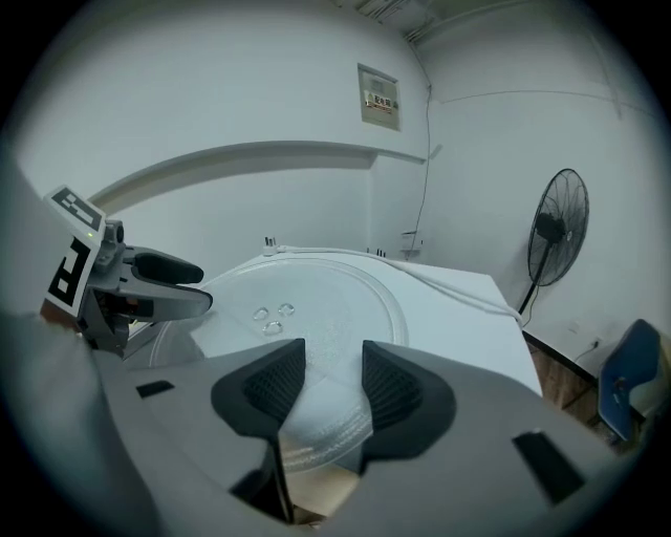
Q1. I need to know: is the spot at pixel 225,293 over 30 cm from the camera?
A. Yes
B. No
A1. B

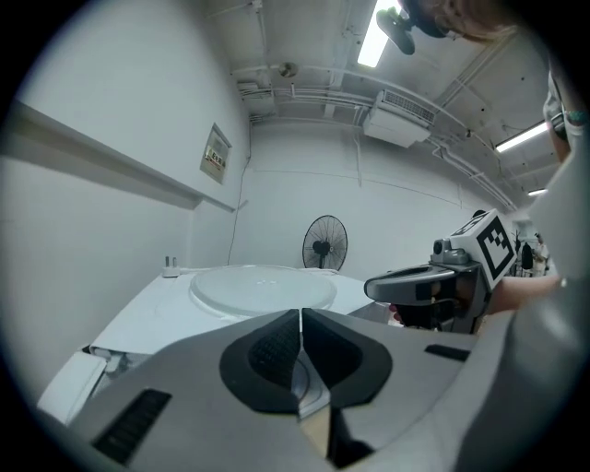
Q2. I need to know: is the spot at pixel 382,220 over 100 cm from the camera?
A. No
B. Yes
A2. B

